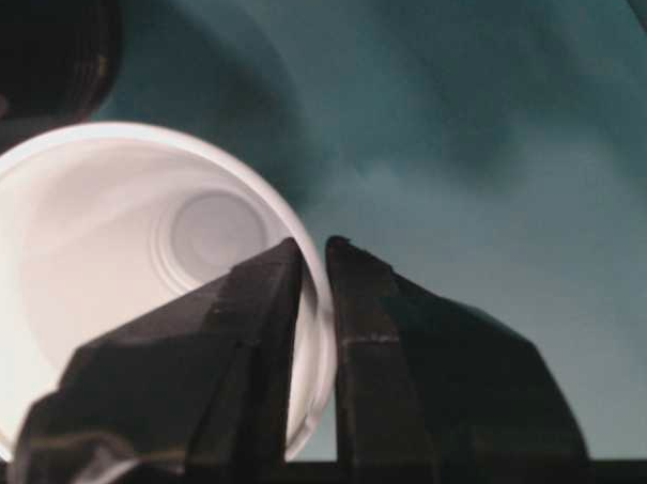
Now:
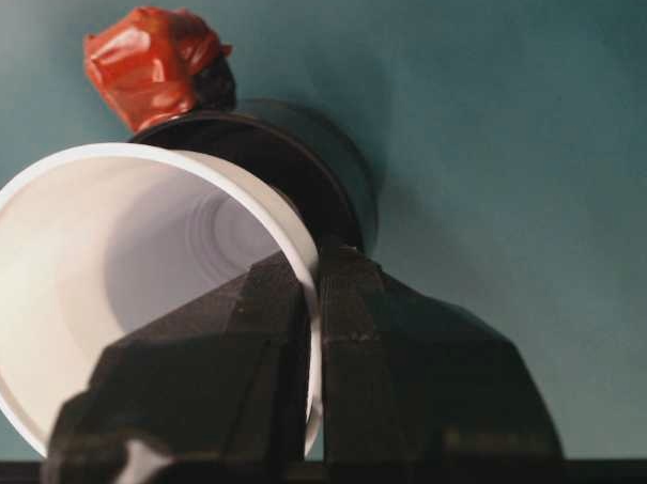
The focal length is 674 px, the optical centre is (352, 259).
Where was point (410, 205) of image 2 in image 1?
[160, 7]
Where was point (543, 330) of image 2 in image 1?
[346, 145]
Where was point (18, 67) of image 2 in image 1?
out of view
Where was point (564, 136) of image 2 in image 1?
out of view
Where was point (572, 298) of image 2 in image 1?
[372, 99]
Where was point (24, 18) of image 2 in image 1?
out of view
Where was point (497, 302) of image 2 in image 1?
[284, 117]
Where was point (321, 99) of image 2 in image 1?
out of view
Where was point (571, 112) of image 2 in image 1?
out of view
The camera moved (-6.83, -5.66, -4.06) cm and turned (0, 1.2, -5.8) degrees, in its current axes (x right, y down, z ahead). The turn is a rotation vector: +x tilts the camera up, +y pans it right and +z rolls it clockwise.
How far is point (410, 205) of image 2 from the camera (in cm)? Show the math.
Same point in image 1: (160, 7)
Lens distortion: small
Without the rotation = (160, 7) rotated by (0, -1.2, 5.8) degrees = (171, -13)
Parallax in x = 171 - 410 = -239 px
Pixels from centre = 171 - 352 = -181 px
Depth = (focal length · move right - pixels from centre · move ahead) / parallax = (674 · (-6.83) - (-181) · (-4.06)) / (-239) = (-4603.42 - 734.86) / (-239) = -5338.28 / (-239) = 22.3 cm
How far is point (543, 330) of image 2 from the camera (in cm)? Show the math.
Same point in image 1: (346, 145)
Lens distortion: small
Without the rotation = (346, 145) rotated by (0, -1.2, 5.8) degrees = (343, 144)
Parallax in x = 343 - 543 = -200 px
Pixels from centre = 343 - 352 = -9 px
Depth = (focal length · move right - pixels from centre · move ahead) / parallax = (674 · (-6.83) - (-9) · (-4.06)) / (-200) = (-4603.42 - 36.54) / (-200) = -4639.96 / (-200) = 23.2 cm
